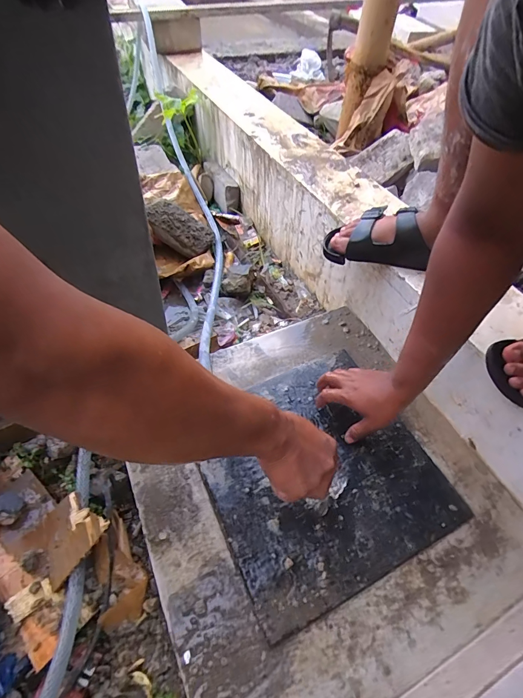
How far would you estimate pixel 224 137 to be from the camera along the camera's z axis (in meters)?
1.14

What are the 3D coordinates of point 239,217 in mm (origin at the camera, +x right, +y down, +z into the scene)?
(-73, -434, 1162)

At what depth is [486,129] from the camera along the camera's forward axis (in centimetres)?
24.8

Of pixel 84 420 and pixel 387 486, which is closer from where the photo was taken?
pixel 84 420

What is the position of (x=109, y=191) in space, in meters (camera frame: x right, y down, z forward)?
(-0.210, -0.218, 0.485)

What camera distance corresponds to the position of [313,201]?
777 mm

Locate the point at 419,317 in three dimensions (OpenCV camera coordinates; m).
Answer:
(0.197, -0.039, 0.436)

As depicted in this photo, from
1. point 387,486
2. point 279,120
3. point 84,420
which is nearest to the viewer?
point 84,420

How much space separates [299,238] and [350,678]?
823mm

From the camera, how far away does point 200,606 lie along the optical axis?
1.462 feet

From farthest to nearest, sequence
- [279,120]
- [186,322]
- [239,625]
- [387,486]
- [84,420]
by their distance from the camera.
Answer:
[279,120] → [186,322] → [387,486] → [239,625] → [84,420]

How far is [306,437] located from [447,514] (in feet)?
0.91

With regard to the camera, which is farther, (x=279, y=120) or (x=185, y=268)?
(x=279, y=120)

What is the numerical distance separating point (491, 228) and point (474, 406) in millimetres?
313

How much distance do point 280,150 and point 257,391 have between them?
644mm

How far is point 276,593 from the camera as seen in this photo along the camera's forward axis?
1.479 ft

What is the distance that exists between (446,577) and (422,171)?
0.82 m

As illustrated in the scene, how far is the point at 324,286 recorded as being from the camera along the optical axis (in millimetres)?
854

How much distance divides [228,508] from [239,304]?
540mm

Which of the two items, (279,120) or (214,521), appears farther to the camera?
(279,120)

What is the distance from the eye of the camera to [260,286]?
3.129 feet

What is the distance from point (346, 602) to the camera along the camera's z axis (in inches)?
17.85

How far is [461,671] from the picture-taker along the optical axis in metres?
0.34
